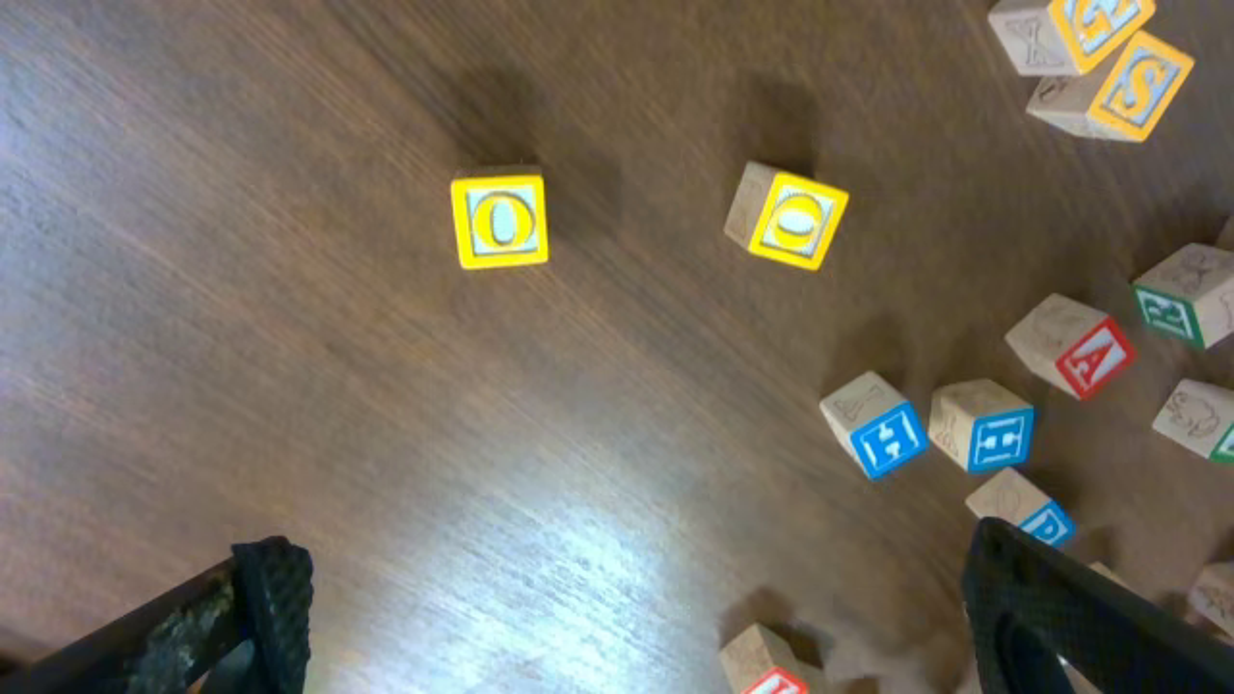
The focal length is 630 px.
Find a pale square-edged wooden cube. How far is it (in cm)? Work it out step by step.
Position in the image: (984, 417)
Edges: (982, 380), (982, 471)
Size in pixels = 471 - 380 = 91 px
Physical size ~ 4.3 cm
Distance from the camera = focal length * physical size / size in pixels = 630 * 4.3 / 91 = 29.8 cm
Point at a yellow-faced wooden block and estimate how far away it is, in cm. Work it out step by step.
Position in the image: (494, 193)
Edges: (495, 168), (505, 266)
Size in pixels = sqrt((505 - 495)**2 + (266 - 168)**2) = 99 px
Physical size ~ 3.3 cm
Distance from the camera = focal length * physical size / size in pixels = 630 * 3.3 / 99 = 21.0 cm
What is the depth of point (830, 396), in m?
0.295
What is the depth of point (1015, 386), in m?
0.311
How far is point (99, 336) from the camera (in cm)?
23.5
